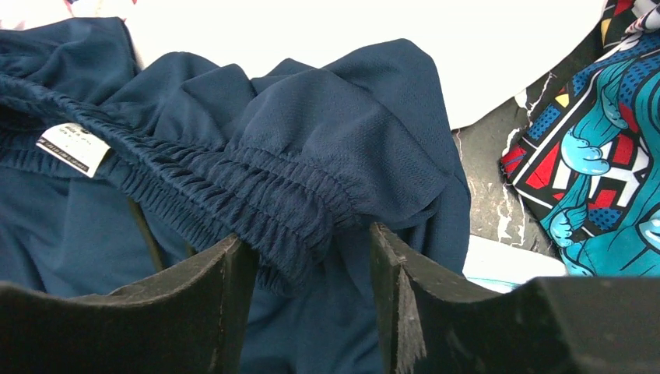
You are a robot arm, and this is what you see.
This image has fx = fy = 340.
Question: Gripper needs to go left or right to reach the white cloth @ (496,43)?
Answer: Right

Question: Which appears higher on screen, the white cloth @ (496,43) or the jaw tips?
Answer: The white cloth @ (496,43)

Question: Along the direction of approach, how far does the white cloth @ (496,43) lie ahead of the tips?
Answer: 0.132 metres

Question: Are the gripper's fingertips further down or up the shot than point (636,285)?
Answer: Up

